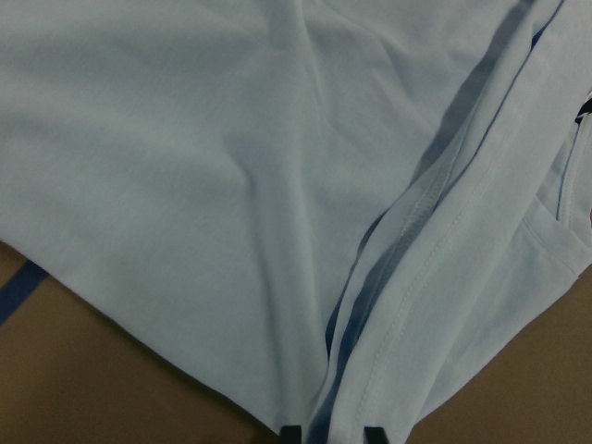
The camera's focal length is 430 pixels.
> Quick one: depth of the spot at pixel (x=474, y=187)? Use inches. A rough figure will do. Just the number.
9
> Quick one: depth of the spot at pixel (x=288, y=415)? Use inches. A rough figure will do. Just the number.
7
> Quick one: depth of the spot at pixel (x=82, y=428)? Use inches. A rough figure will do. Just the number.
6
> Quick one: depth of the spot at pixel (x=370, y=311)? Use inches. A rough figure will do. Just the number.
8
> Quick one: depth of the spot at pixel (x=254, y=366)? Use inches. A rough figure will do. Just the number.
7
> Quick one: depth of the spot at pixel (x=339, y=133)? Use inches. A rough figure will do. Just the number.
8
